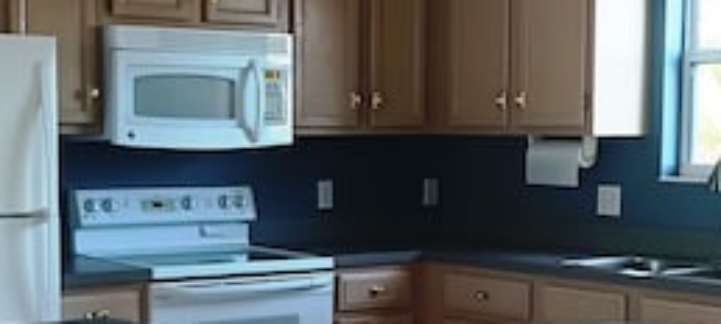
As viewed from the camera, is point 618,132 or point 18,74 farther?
point 618,132

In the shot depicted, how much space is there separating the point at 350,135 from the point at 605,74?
115 centimetres

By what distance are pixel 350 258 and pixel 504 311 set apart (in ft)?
1.79

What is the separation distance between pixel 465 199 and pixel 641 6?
1.25 m

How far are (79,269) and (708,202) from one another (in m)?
2.08

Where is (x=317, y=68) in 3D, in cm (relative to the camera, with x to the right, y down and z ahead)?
(-15, -33, 535)

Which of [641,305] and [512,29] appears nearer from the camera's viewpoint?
[641,305]

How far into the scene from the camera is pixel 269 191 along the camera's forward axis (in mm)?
5624

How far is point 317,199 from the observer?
5757 mm

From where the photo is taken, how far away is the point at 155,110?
4.87m

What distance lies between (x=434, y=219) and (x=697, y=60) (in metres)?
1.43

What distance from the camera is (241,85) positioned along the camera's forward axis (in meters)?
5.03

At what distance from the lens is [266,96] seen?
16.8 feet

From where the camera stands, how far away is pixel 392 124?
5.55 meters

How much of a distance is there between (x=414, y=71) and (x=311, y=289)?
1.09 m

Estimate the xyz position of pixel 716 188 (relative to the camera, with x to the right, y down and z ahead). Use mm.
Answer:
(1160, 87, 4853)

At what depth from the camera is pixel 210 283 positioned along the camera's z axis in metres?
4.70

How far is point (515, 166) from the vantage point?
5.77 meters

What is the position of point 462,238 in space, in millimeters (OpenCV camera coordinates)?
(402, 303, 5879)

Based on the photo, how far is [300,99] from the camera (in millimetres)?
5309

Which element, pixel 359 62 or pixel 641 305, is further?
pixel 359 62
